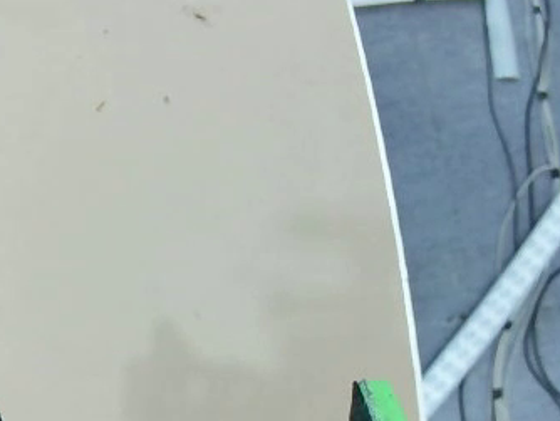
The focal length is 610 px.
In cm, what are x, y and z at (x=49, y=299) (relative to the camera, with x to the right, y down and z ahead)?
(-10.8, 4.1, 27.0)

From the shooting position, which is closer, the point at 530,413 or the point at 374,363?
the point at 374,363

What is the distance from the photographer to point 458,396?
3.457 ft

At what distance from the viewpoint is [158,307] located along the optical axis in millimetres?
267

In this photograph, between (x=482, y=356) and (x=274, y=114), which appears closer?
(x=274, y=114)

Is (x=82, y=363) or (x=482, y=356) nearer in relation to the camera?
(x=82, y=363)

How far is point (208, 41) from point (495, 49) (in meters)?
1.046

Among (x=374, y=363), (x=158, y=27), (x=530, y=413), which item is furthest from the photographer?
(x=530, y=413)

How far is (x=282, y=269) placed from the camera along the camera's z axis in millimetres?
268

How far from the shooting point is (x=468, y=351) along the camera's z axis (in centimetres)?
106.3

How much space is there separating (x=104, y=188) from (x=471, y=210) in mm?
955

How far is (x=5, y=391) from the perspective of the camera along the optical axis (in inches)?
10.28

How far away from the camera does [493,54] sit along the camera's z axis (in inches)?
46.57

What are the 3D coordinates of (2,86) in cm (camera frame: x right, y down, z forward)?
(-14.4, -6.9, 29.5)

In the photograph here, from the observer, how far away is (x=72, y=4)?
0.991 ft

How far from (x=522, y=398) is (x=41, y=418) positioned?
1.005 meters

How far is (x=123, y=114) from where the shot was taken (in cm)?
28.7

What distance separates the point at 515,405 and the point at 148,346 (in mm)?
977

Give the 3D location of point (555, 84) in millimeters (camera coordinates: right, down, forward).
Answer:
(575, -267, 1166)

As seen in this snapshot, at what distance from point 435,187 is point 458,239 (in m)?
0.107

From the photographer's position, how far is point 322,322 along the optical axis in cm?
26.2

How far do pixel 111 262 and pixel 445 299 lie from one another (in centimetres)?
91.6

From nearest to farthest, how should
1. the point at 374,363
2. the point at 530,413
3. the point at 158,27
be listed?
the point at 374,363 → the point at 158,27 → the point at 530,413
